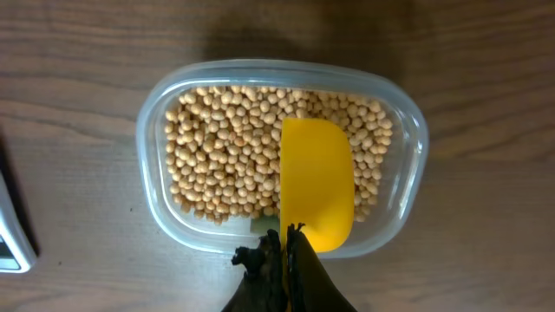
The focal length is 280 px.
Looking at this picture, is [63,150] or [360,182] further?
[63,150]

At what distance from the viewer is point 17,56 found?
0.201m

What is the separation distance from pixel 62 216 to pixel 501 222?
416 mm

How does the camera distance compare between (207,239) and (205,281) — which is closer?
(207,239)

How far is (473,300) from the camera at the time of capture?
0.312 meters

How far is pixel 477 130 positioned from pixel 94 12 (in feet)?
0.985

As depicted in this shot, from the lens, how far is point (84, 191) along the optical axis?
249mm

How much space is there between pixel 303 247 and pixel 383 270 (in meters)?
0.257

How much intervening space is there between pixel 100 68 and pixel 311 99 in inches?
6.20

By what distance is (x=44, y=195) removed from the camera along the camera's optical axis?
0.822 ft

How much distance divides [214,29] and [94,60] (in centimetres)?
9.1

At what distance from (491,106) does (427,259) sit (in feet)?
0.528

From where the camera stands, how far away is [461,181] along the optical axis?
0.247 metres

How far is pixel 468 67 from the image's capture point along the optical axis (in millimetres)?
206

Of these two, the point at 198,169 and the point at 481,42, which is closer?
the point at 198,169

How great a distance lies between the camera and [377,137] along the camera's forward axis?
18.1cm

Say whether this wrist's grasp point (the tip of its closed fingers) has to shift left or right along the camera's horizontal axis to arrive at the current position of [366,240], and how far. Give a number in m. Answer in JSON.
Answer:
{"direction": "right", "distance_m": 0.060}

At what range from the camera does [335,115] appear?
0.177 m

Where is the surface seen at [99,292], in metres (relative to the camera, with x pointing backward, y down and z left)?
(-0.303, 0.150, 0.191)

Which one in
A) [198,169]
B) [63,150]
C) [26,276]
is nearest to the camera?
[198,169]

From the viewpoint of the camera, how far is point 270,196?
0.194 m

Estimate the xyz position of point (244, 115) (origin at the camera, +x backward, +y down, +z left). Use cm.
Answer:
(-17.2, -2.4, 1.9)

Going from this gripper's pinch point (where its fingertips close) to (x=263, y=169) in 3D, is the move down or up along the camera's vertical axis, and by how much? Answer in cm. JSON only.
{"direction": "up", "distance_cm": 2.5}

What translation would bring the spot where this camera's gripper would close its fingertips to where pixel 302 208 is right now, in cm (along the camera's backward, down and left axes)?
(-1.6, -1.4, -1.1)

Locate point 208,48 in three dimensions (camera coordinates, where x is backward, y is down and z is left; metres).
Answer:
(-0.199, -0.076, 0.047)

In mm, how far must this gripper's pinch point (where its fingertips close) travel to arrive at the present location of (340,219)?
35

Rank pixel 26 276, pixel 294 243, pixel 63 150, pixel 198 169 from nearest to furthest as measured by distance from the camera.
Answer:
pixel 294 243, pixel 198 169, pixel 63 150, pixel 26 276
